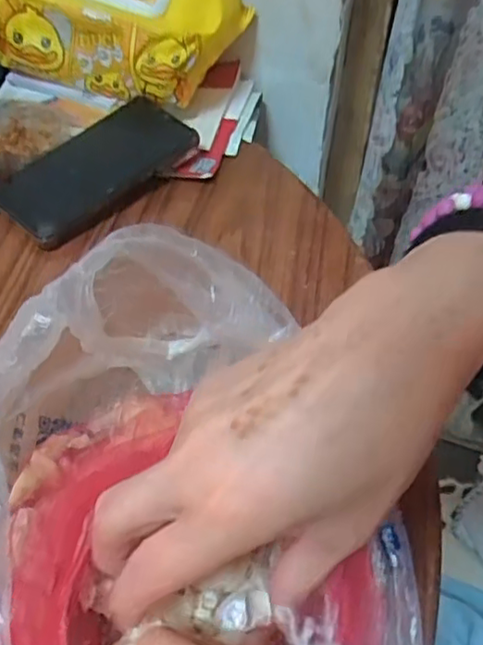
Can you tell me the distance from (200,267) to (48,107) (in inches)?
13.38

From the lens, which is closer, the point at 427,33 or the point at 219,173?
the point at 219,173

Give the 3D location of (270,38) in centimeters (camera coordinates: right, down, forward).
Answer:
(2.6, -25.7, 61.2)

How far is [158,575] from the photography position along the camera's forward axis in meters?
0.221

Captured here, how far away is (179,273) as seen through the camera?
0.276m

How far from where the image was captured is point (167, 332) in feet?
1.124

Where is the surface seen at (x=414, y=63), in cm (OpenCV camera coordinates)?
(18.5, -27.3, 71.8)

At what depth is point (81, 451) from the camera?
1.060ft

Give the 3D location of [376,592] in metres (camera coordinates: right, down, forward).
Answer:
(0.055, 0.111, 0.249)

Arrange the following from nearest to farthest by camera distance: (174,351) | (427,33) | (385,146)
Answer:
(174,351)
(427,33)
(385,146)

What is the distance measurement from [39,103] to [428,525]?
1.501 ft

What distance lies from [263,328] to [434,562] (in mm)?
141

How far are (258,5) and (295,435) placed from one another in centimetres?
51.5

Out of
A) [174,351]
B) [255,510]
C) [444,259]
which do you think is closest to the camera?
[255,510]

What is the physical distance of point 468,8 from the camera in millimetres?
680

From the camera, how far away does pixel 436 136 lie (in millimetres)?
813

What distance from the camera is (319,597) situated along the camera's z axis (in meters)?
0.251

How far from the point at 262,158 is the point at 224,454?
0.380 meters

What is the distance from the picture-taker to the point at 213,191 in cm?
51.4

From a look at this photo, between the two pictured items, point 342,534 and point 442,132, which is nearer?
point 342,534

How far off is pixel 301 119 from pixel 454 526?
0.450m

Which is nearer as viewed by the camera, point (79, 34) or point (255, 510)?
point (255, 510)

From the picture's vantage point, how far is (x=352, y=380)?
218 millimetres
